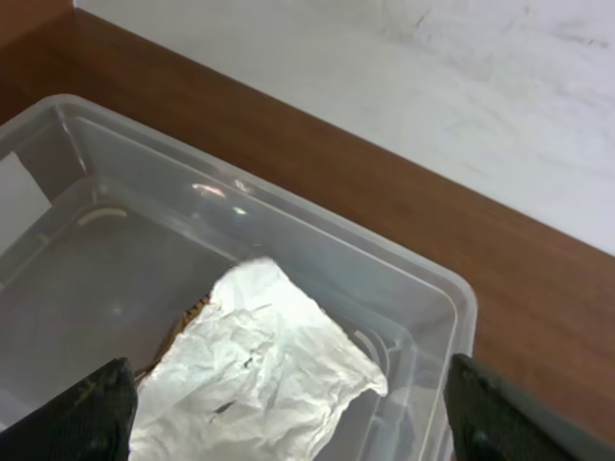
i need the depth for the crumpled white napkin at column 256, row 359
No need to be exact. 0.29 m.
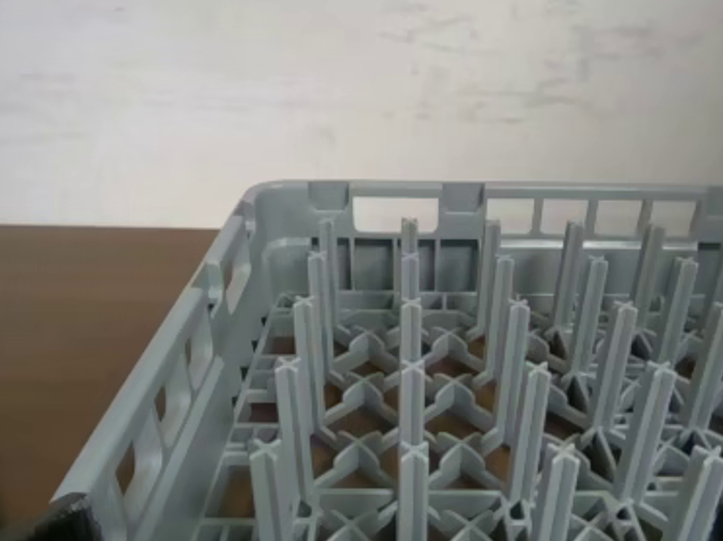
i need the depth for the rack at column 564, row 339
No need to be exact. 0.43 m.
